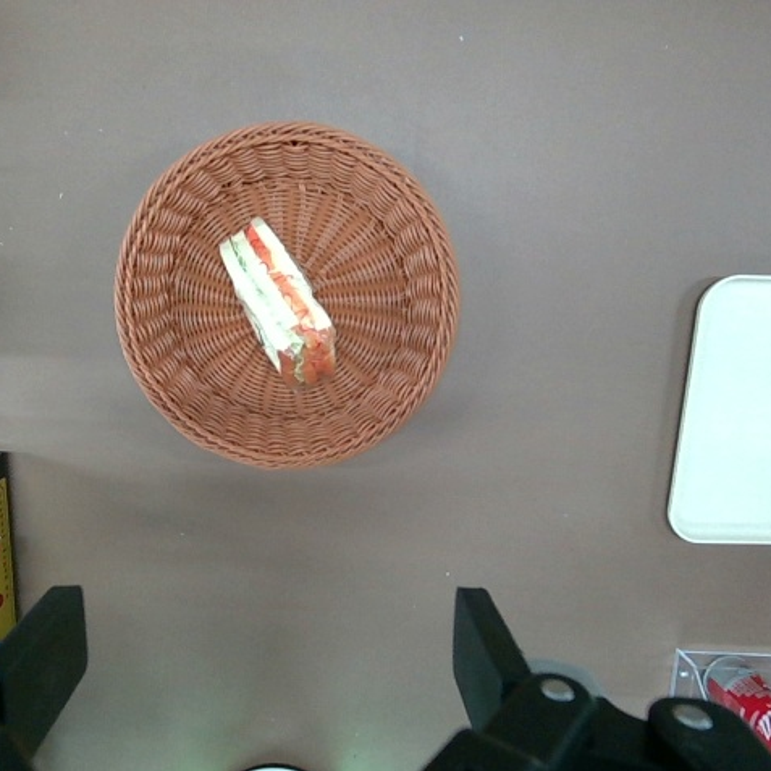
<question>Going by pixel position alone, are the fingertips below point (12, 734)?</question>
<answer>No</answer>
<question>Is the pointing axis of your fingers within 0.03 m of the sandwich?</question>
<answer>No</answer>
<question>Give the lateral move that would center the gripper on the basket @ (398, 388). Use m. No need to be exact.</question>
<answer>right by 0.08</answer>
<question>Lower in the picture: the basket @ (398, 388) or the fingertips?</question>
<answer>The fingertips</answer>
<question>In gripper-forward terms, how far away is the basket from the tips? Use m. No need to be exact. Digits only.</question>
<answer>0.41</answer>
